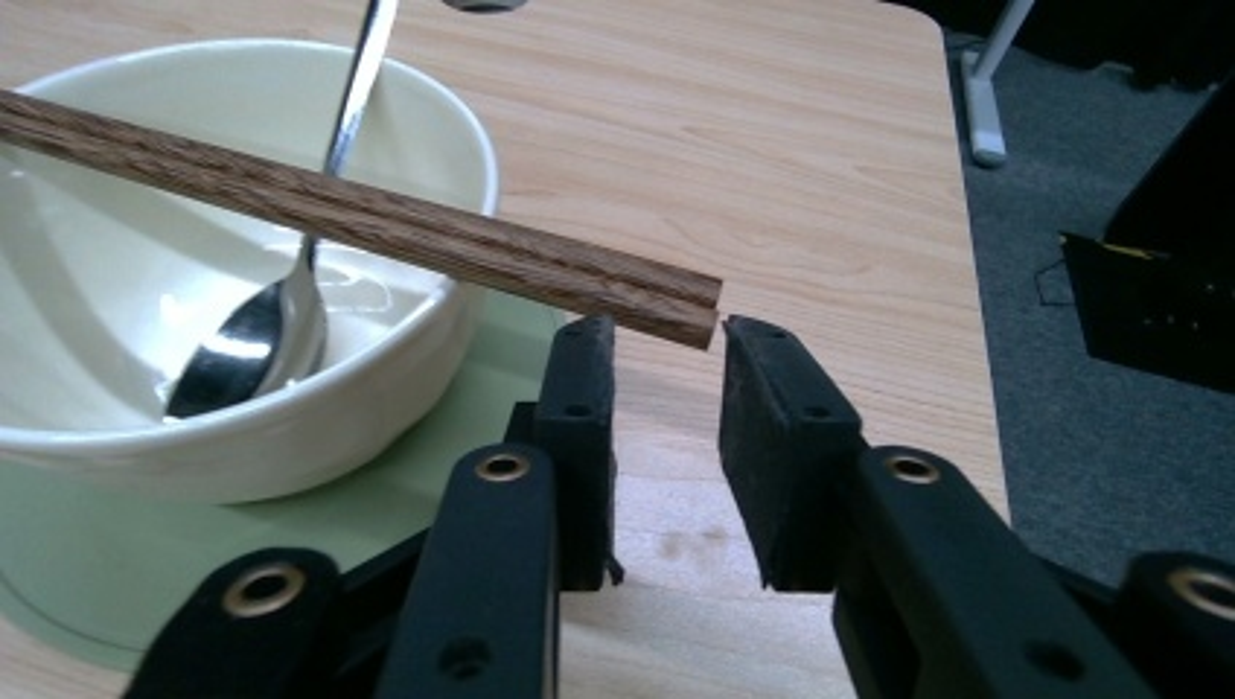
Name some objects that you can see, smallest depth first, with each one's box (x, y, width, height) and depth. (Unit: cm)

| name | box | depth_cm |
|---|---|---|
| brown wooden chopstick | [0, 90, 722, 260] | 11.9 |
| green round placemat | [0, 291, 562, 379] | 14.4 |
| silver metal spoon | [166, 0, 233, 419] | 15.3 |
| white bowl | [0, 41, 498, 460] | 16.2 |

